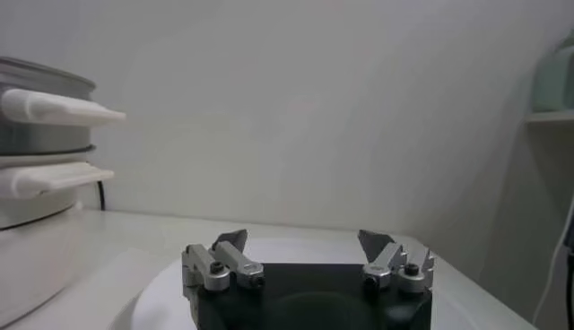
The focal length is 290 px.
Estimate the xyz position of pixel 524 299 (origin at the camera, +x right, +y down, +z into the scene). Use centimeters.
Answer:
(51.7, 29.3, 64.3)

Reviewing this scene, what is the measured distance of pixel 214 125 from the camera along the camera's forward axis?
1.873ft

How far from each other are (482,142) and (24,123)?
2.299 feet

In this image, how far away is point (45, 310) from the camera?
274 millimetres

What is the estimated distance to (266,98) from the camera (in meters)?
0.57

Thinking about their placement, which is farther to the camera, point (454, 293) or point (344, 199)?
point (344, 199)

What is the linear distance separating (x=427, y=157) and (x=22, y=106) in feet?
1.99

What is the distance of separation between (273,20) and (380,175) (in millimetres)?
364

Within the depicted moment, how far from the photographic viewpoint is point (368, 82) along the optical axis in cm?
56.6

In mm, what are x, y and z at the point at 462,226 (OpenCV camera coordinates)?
(362, 126, 614)

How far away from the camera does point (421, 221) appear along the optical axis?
60.8 centimetres

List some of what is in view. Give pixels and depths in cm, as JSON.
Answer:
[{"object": "white plate", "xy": [160, 297], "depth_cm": 27.6}]

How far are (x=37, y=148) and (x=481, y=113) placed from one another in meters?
0.69

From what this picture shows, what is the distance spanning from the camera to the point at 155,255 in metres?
0.41

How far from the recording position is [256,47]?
0.56 m

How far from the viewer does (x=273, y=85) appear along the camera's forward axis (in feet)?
1.85
